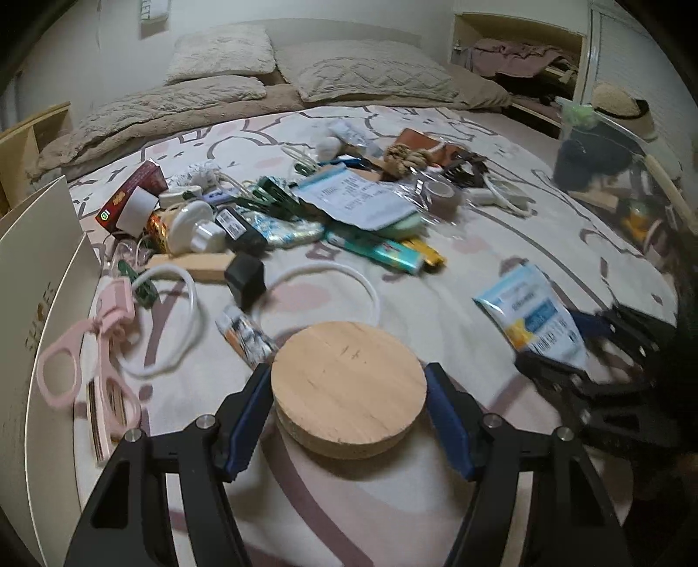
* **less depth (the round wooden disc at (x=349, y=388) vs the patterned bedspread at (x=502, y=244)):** the round wooden disc
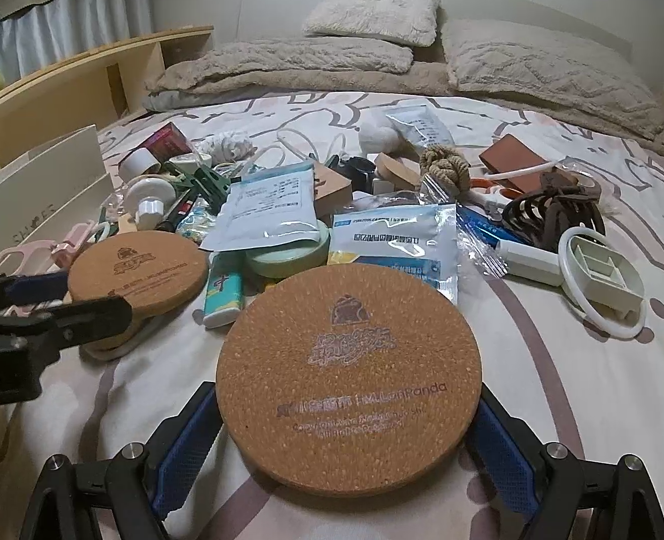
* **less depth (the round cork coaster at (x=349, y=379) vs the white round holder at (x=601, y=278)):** the round cork coaster
